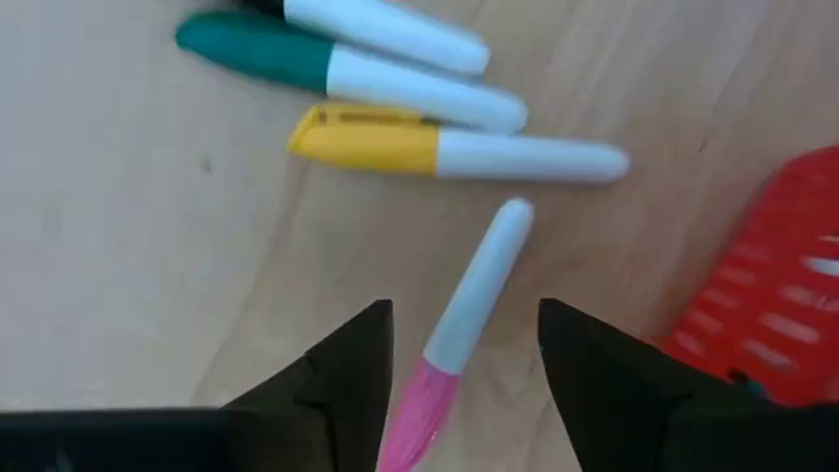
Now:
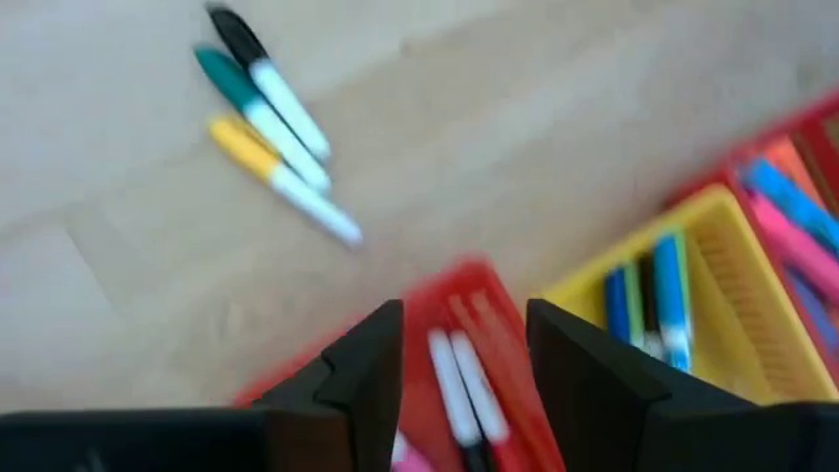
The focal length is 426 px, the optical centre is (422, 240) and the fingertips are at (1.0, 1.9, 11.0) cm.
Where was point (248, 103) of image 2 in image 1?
[323, 68]
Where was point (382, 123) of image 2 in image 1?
out of view
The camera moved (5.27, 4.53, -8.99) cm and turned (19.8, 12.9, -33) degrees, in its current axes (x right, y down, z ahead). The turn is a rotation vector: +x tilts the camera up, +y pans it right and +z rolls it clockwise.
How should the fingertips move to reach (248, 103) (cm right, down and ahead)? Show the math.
Match in image 1: (323, 68)
Lens distortion: small
Without the rotation = (323, 68) rotated by (-19.8, -12.9, 33) degrees = (302, 161)
Shift in y = 161 - 103 = 58 px
Pixels from centre = 161 - 240 = -79 px
Depth = (focal length · move down - pixels from centre · move ahead) / shift = (426 · 4.53 - (-79) · (-8.99)) / 58 = (1929.78 - 710.21) / 58 = 1219.57 / 58 = 21.0 cm
Right of the camera = (x - centre x) · depth / focal length = (248 - 422) · 21.0 / 426 = -8.6 cm
Down from the camera = (y - centre y) · depth / focal length = (103 - 240) · 21.0 / 426 = -6.8 cm
From the fingertips = (right, down, depth) - fingertips = (-8.6, -6.8, 21.0) - (1.0, 1.9, 11.0) = (-9.6, -8.7, 10.0) cm
Would closing now pinch that exact spot? no
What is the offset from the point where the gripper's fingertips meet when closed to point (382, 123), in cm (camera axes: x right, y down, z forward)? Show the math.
Match in image 1: out of view, so can't triangulate
Estimated depth ≈ 23.2 cm
Right of the camera = (x - centre x) · depth / focal length = (382 - 422) · 23.2 / 426 = -2.2 cm
Down from the camera = (y - centre y) · depth / focal length = (123 - 240) · 23.2 / 426 = -6.4 cm
From the fingertips = (right, down, depth) - fingertips = (-2.2, -6.4, 23.2) - (1.0, 1.9, 11.0) = (-3.2, -8.3, 12.2) cm
Would closing now pinch that exact spot? no
